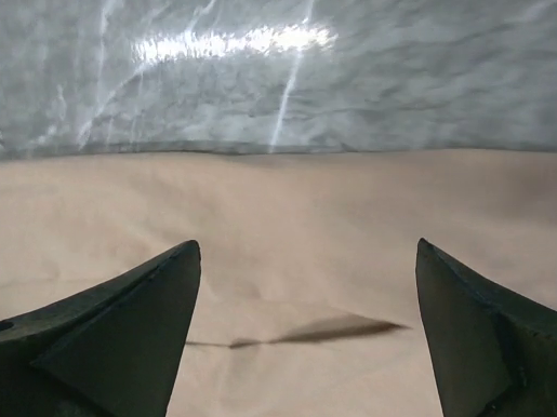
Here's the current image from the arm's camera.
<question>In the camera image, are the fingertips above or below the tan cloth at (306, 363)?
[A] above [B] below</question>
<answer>A</answer>
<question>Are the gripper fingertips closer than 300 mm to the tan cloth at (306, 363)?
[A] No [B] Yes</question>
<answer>B</answer>
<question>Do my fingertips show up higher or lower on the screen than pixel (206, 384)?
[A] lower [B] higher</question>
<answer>B</answer>
